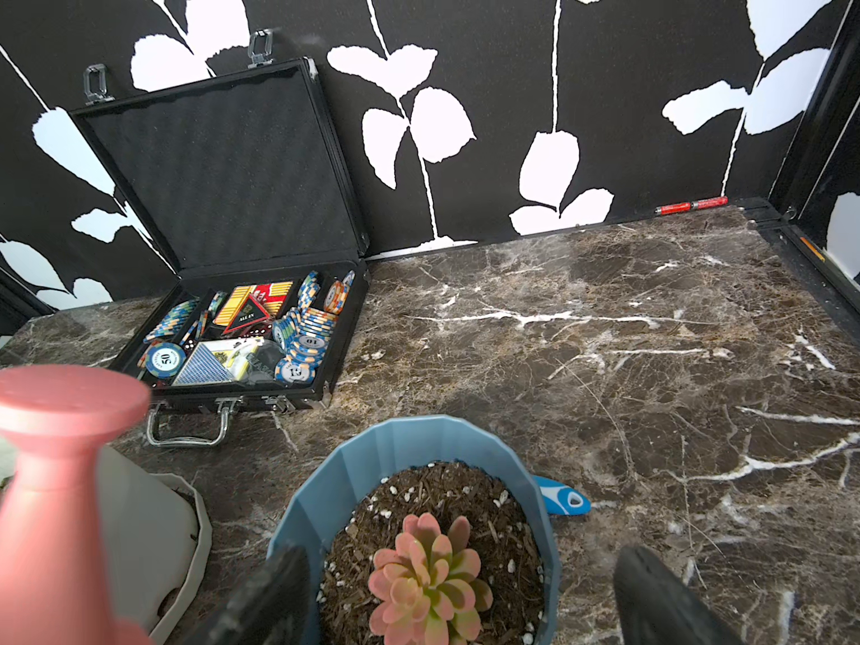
**How far would my fingertips travel in a straight line to get to the blue pot located at column 400, row 444?**
Distance from the claw tips to the blue pot located at column 400, row 444 is estimated at 135 mm.

**How far would my fingertips travel in a straight line to get to the pale succulent located at column 430, row 589?**
Distance from the claw tips to the pale succulent located at column 430, row 589 is estimated at 103 mm.

**How far would my fingertips travel in a straight line to get to the white pot located at column 157, row 536?**
Distance from the claw tips to the white pot located at column 157, row 536 is estimated at 307 mm.

